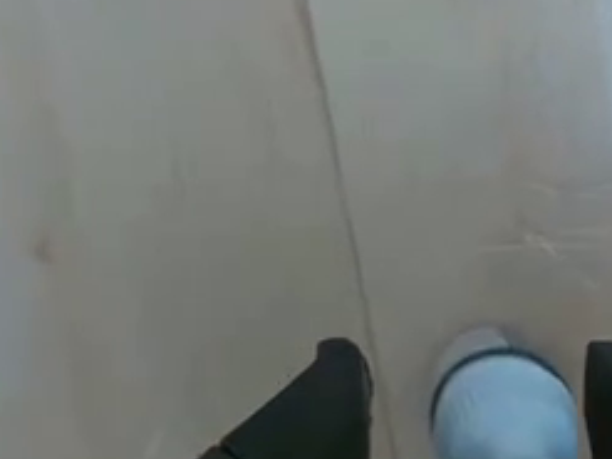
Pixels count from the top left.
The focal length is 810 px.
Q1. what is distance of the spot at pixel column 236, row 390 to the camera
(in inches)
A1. Estimated at 5.2 in.

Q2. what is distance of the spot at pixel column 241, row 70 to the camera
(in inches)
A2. Estimated at 5.2 in.

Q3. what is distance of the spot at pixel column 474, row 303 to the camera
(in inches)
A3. Estimated at 5.0 in.

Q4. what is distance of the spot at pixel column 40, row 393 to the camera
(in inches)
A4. Estimated at 5.4 in.

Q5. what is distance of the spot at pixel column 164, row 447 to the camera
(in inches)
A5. Estimated at 5.3 in.

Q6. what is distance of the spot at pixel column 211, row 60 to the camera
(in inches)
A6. Estimated at 5.2 in.

